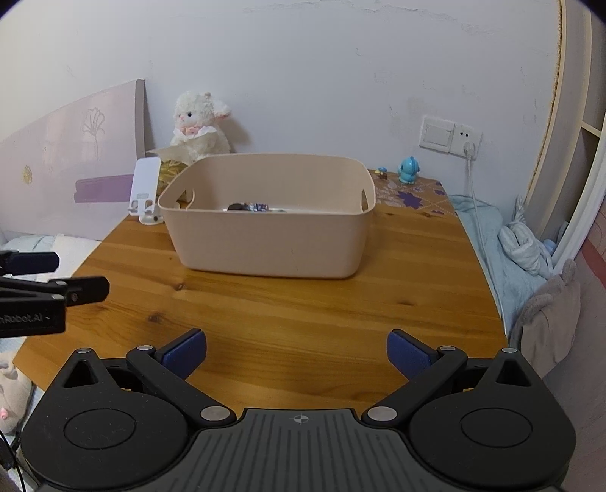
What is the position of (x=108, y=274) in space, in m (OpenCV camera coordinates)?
(-0.328, 0.014, 0.406)

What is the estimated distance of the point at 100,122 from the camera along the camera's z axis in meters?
0.640

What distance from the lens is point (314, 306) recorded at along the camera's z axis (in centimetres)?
36.7

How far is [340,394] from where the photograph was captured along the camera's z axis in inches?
10.85

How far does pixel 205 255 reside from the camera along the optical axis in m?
0.366

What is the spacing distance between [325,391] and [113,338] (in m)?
0.284

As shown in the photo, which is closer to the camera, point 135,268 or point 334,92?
point 135,268

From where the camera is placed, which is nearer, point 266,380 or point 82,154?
point 266,380

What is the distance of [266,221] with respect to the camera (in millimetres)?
315

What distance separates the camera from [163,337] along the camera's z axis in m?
0.323

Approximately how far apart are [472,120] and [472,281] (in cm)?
46.3

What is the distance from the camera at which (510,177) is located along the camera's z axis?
0.629 metres

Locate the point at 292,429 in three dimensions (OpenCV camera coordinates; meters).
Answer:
(-0.001, 0.034, 0.053)

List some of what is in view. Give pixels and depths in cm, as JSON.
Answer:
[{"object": "small blue figurine", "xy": [409, 170], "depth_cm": 63.2}, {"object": "bin", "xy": [265, 235], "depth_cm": 32.9}]

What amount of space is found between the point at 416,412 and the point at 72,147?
3.716 feet

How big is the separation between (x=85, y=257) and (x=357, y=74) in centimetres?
104.2

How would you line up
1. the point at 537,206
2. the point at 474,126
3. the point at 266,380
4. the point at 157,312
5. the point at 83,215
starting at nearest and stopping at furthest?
the point at 266,380
the point at 157,312
the point at 474,126
the point at 537,206
the point at 83,215

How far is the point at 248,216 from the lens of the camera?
0.309 meters
